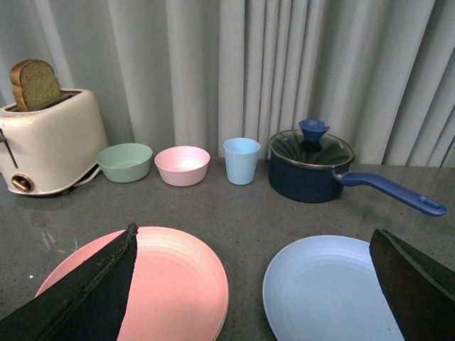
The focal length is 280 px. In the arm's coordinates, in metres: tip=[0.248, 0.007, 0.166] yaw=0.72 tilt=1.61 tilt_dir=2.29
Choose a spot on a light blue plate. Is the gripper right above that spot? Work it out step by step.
Light blue plate: pixel (323, 295)
Going straight down, the gripper lands: below the image
Gap right in the image ≈ 0.113 m
Gap up in the image ≈ 0.175 m
Image right, in the arm's axes = (cos(yaw), sin(yaw)) = (cos(0.72), sin(0.72)) = (0.752, 0.659)
Image up, in the arm's axes = (-sin(yaw), cos(yaw)) = (-0.659, 0.752)
Move = gap right * image right + gap up * image up = 0.113 * (0.752, 0.659) + 0.175 * (-0.659, 0.752) = (-0.030, 0.206) m
Goal = tip + move = (0.248, 0.007) + (-0.030, 0.206) = (0.218, 0.213) m
Distance to move = sqrt((-0.030)^2 + 0.206^2) = 0.208 m
Lined up (within 0.02 m)? 0.208 >= 0.02, so no
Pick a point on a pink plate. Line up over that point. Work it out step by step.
Pink plate: pixel (179, 291)
Going straight down, the gripper lands: below the image
Gap right in the image ≈ -0.075 m
Gap up in the image ≈ 0.172 m
Image right, in the arm's axes = (cos(yaw), sin(yaw)) = (cos(0.72), sin(0.72)) = (0.752, 0.659)
Image up, in the arm's axes = (-sin(yaw), cos(yaw)) = (-0.659, 0.752)
Move = gap right * image right + gap up * image up = -0.075 * (0.752, 0.659) + 0.172 * (-0.659, 0.752) = (-0.170, 0.080) m
Goal = tip + move = (0.248, 0.007) + (-0.170, 0.080) = (0.078, 0.087) m
Distance to move = sqrt((-0.170)^2 + 0.080^2) = 0.188 m
Lined up before moving (within 0.02 m)? 0.188 >= 0.02, so no
